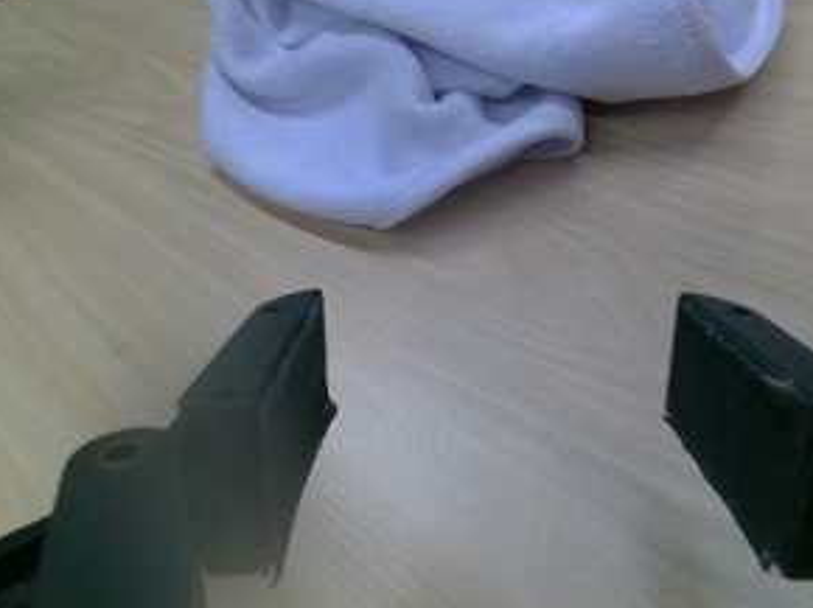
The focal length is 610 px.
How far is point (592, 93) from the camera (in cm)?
20.3
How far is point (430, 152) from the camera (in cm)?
21.3
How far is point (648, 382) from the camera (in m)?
0.154
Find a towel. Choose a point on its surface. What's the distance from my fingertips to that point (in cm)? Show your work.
Where the fingertips would meet: at (492, 332), depth ≈ 11.2 cm
Towel: at (483, 57), depth ≈ 20.1 cm
Ahead = object depth − fingertip depth = 20.1 − 11.2 = 8.9 cm
Right of the fingertips ≈ 0.4 cm
Down from the fingertips ≈ -8.5 cm
Distance = √(ahead² + right² + down²) = √(8.9² + 0.4² + (-8.5)²) = 12.3 cm
